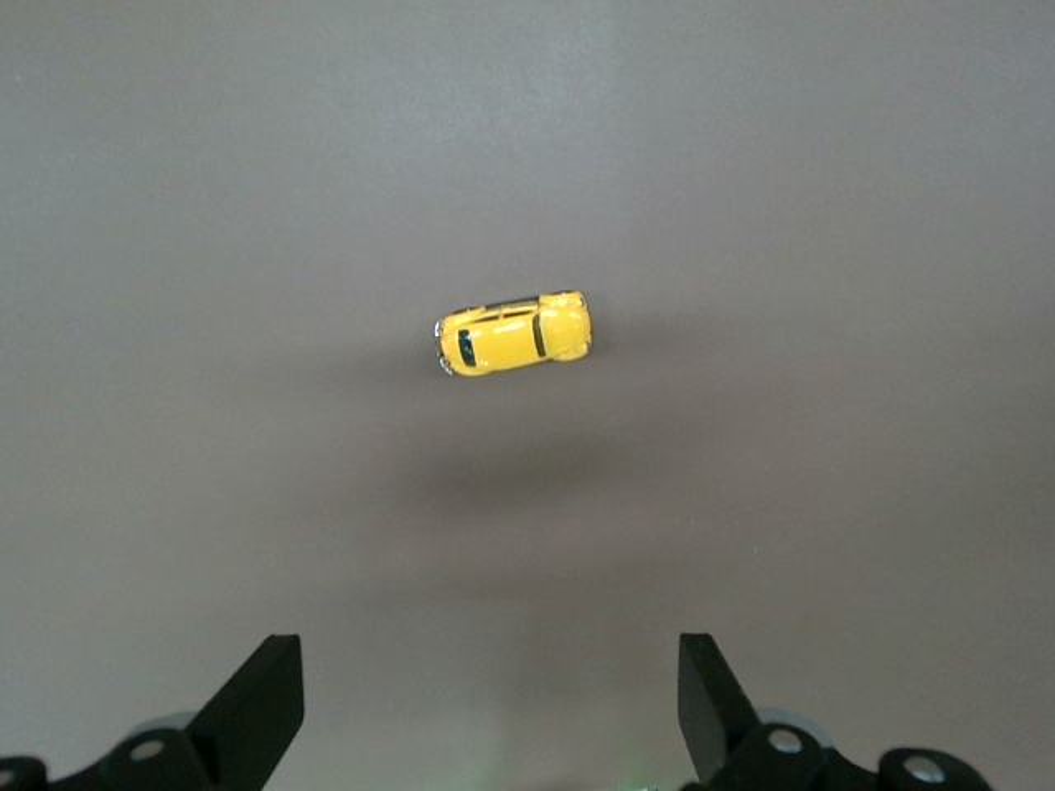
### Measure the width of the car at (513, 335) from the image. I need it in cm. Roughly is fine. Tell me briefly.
4cm, roughly.

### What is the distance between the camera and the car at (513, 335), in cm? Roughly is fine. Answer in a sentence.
The car at (513, 335) sits about 43cm away.

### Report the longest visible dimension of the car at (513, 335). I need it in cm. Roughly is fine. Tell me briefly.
About 11cm, I think.

